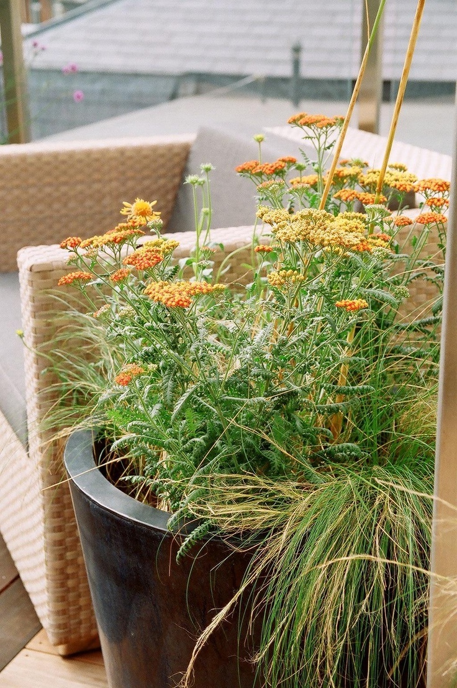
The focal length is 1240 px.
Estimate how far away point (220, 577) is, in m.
1.62
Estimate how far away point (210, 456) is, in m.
1.70
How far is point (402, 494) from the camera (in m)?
1.63
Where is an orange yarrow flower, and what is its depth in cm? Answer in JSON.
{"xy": [178, 292], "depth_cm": 156.0}
